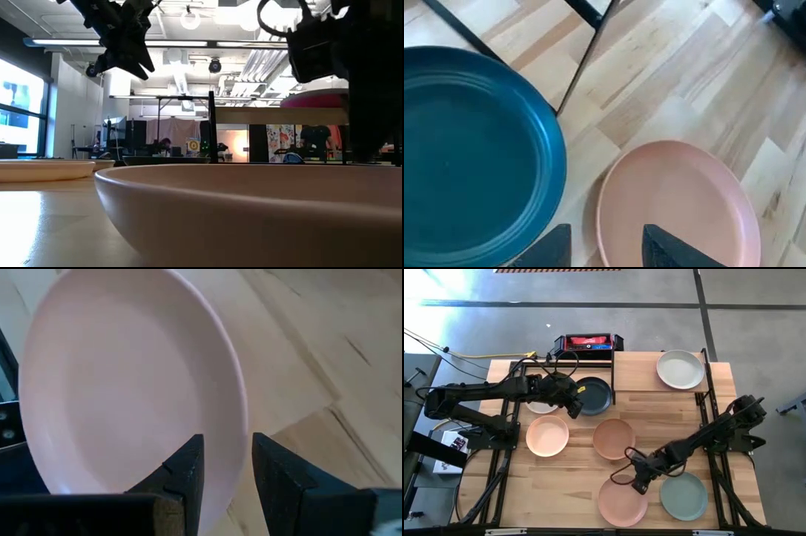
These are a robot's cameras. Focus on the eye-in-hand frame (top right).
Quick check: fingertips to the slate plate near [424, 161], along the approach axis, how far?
16.5 centimeters
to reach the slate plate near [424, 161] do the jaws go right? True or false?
false
